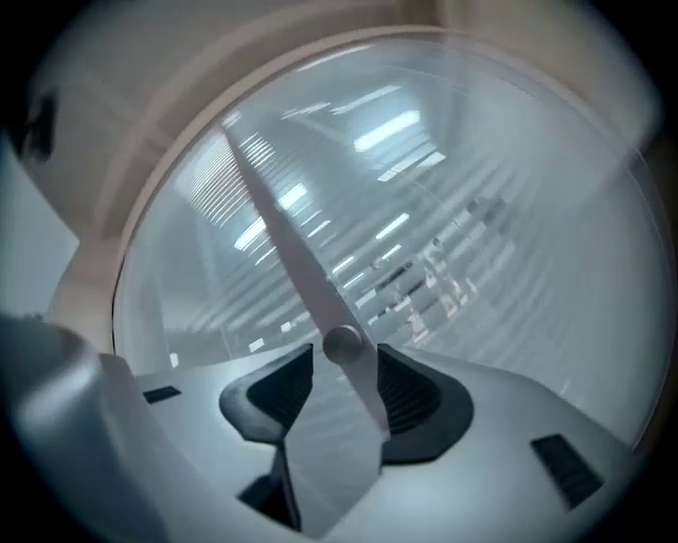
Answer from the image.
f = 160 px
<question>how far apart pixel column 316, row 297 and the small round knob at column 341, row 345</question>
<answer>47 mm.</answer>
<question>How far is pixel column 249, row 180 beyond pixel column 377, row 400 as seen from the camera?</question>
<answer>108 mm.</answer>
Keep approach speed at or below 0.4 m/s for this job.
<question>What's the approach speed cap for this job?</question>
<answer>The approach speed cap is 0.4 m/s.</answer>
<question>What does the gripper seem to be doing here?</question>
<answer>Handling a round, shiny object</answer>
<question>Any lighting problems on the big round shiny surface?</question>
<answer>Strong glare and reflections</answer>
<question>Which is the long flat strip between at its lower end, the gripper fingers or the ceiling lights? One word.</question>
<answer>Fingers</answer>
<question>I'd like the distance from the camera to the small round knob at column 341, row 345.</question>
<answer>122 mm.</answer>
